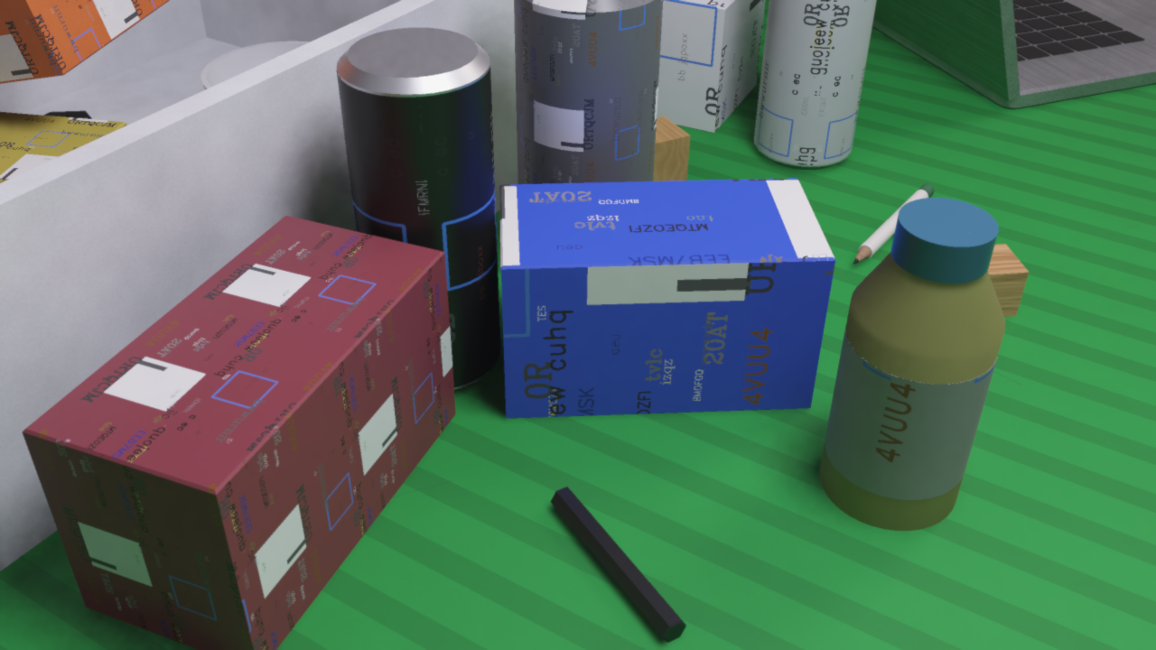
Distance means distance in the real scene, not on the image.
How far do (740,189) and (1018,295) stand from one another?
14.2 centimetres

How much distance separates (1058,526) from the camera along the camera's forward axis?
39.6 centimetres

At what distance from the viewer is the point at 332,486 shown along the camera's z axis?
0.359 meters

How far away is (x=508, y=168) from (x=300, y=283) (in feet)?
0.673

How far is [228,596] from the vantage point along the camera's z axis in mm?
324

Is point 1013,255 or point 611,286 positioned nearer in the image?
point 611,286

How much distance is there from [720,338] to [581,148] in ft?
0.331

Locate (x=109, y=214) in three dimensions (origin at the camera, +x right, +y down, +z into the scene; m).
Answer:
(-0.151, -0.036, 0.366)

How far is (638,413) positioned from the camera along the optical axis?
0.441m

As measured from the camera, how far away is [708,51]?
61.8cm

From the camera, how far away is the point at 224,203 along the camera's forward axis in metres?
0.408

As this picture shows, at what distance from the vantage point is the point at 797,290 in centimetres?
41.2

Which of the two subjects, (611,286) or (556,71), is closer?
(611,286)

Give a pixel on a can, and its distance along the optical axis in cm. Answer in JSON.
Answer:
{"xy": [429, 169], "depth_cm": 39.0}

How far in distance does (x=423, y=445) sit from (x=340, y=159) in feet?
0.403

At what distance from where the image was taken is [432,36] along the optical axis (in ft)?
1.322

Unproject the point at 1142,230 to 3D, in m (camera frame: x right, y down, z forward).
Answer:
(0.279, -0.047, 0.561)

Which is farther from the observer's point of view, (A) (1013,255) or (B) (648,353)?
(A) (1013,255)
